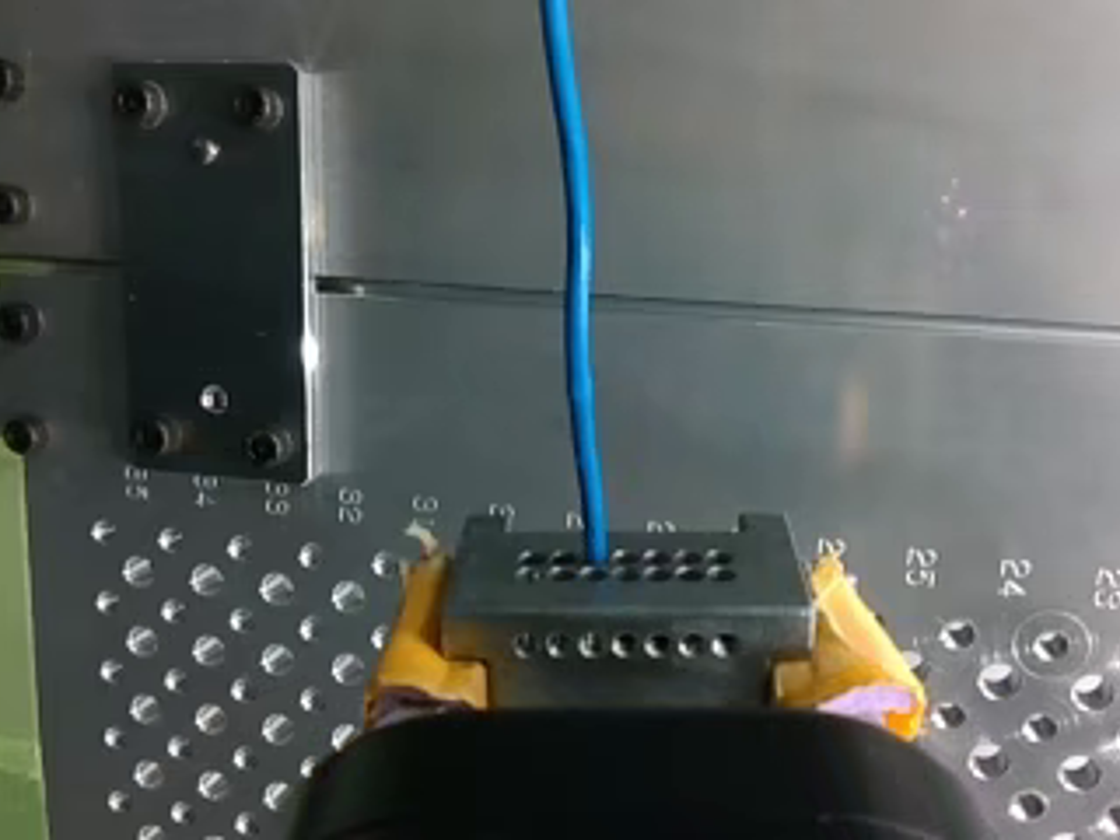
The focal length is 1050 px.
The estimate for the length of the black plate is 98 millimetres.
